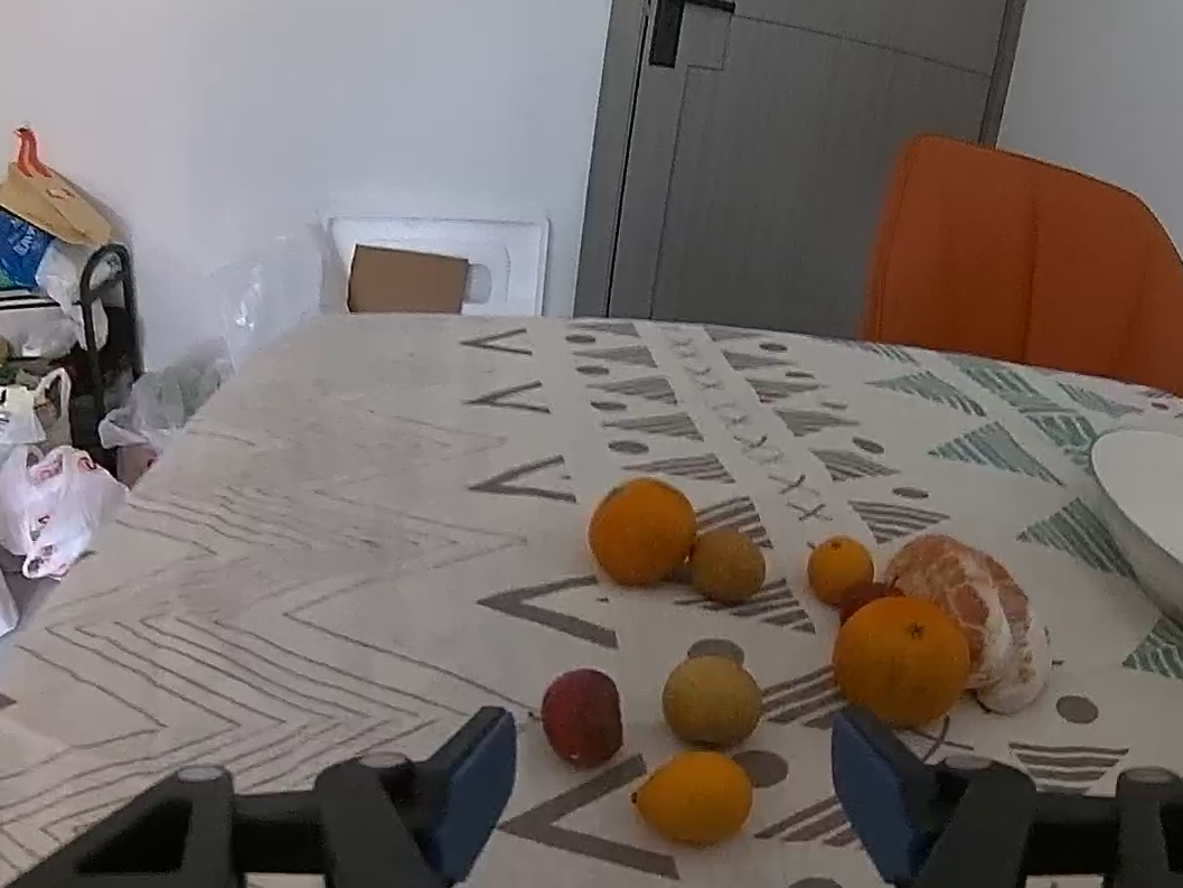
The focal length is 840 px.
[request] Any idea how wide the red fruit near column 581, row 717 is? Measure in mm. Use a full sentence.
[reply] From the image, the width of the red fruit near column 581, row 717 is estimated at 22 mm.
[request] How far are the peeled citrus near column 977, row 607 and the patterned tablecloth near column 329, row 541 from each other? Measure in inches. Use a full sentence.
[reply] The estimated distance from the patterned tablecloth near column 329, row 541 to the peeled citrus near column 977, row 607 is 9.0 in.
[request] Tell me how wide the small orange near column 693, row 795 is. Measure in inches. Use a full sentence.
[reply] The real-world width of the small orange near column 693, row 795 is close to 1.1 in.
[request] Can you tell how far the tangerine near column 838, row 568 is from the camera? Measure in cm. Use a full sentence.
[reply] The z-distance from the camera to the tangerine near column 838, row 568 is 29.7 cm.
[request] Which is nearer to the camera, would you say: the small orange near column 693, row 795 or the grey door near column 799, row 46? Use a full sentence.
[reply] Of the small orange near column 693, row 795 and the grey door near column 799, row 46, the camera is closer to the small orange.
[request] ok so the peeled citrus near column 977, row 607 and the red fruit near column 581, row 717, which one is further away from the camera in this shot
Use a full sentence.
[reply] Of the peeled citrus near column 977, row 607 and the red fruit near column 581, row 717, the one farther from the camera is the peeled citrus.
